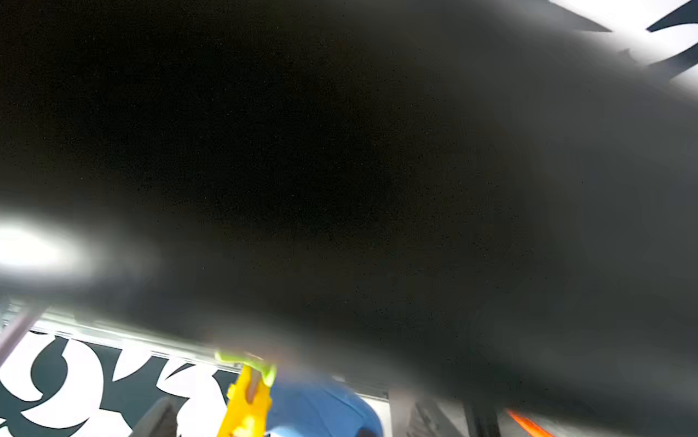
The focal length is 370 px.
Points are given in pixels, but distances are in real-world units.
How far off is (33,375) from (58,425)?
115 mm

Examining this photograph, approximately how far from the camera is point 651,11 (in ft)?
1.17

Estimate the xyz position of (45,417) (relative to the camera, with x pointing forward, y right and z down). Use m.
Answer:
(0.674, -0.611, 0.374)

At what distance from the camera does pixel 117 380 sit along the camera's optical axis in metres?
0.77

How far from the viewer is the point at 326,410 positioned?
0.30m

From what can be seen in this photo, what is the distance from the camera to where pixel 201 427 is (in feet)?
2.61

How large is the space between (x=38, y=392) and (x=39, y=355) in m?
0.07

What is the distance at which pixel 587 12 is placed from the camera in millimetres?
353

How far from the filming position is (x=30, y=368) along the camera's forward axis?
0.70m

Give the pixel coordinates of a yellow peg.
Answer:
(246, 426)

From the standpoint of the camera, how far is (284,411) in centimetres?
27.6

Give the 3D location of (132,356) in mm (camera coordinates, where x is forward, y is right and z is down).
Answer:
(805, -507, 298)

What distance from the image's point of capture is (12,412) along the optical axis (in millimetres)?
654
